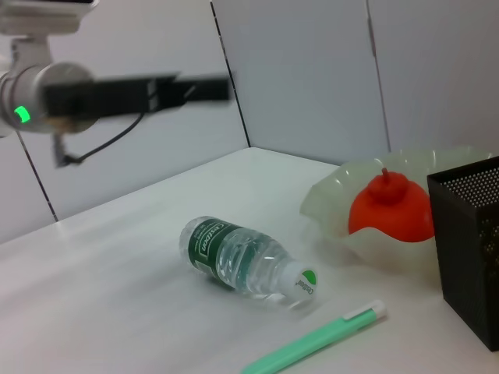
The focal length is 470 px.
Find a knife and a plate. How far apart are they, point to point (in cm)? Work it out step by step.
Knife: pixel (312, 342), depth ≈ 36.9 cm
Plate: pixel (335, 202), depth ≈ 53.5 cm
Difference across the image ≈ 11.4 cm
Depth difference = 53.5 - 36.9 = 16.6 cm
Distance = √(difference across the image² + depth difference²) = √(11.4² + 16.6²) = 20.1 cm
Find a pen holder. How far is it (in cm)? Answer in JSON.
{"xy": [475, 241], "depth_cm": 30.3}
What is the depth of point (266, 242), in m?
0.452
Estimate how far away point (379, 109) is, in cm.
64.0
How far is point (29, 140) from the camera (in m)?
0.811
